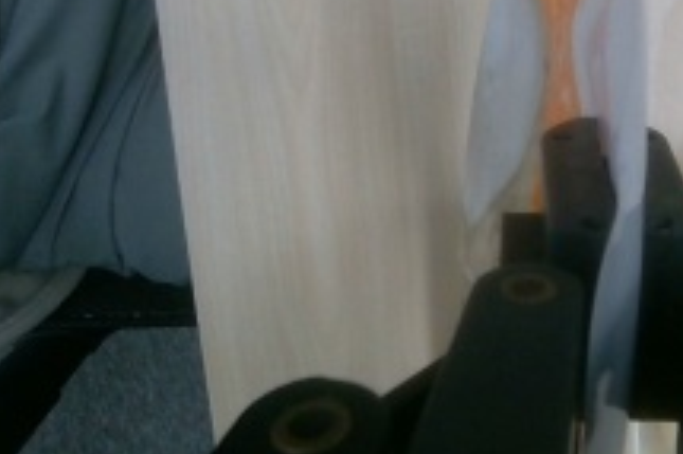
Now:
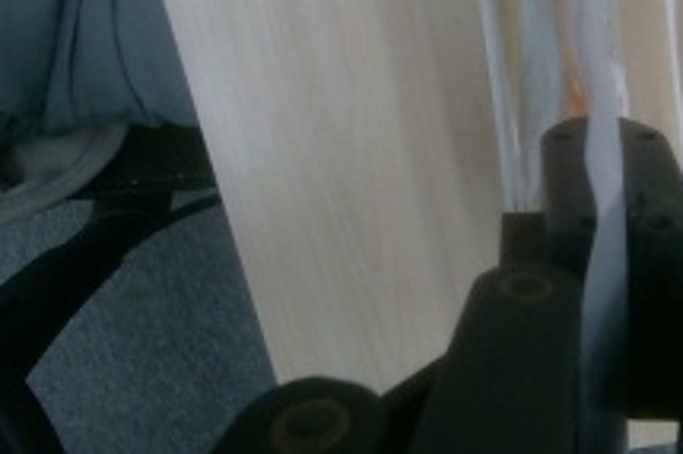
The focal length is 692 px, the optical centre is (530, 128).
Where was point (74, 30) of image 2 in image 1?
[72, 191]
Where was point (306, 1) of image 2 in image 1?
[314, 215]
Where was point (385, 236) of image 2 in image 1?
hidden
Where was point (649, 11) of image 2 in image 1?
hidden
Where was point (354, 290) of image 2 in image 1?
out of view
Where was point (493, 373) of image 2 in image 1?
on the gripper
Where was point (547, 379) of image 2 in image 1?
on the gripper
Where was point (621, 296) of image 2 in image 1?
on the gripper
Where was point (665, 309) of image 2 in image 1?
on the gripper
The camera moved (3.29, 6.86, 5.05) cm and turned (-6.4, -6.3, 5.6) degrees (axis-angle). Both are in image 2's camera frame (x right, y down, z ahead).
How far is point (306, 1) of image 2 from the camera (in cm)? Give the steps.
Same point in image 1: (314, 215)
Lens distortion: small
With the camera's turn undone = (314, 215) rotated by (6.4, 6.3, -5.6) degrees = (402, 152)
Parallax in y = 152 - 1 = 151 px
Pixels from centre = 152 - 128 = 24 px
Depth = (focal length * move down - pixels from centre * move ahead) / parallax = (692 * 6.86 - 24 * 5.05) / 151 = (4747.12 - 121.2) / 151 = 4625.92 / 151 = 30.6 cm
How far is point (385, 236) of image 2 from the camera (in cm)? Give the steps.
Same point in image 1: hidden, so can't triangulate
Depth by eye ~ 32.4 cm
